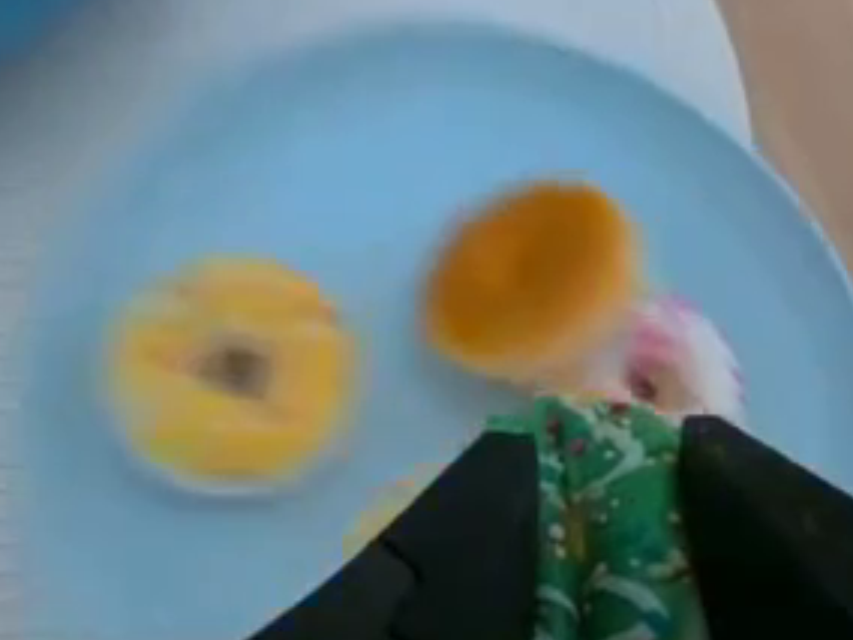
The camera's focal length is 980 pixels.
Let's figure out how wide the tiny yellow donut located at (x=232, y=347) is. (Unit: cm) 4.7 cm
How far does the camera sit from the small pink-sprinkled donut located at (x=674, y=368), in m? 0.206 m
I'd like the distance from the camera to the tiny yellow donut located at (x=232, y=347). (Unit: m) 0.195 m
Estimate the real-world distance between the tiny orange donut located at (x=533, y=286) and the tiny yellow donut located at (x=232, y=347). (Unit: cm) 6.5 cm
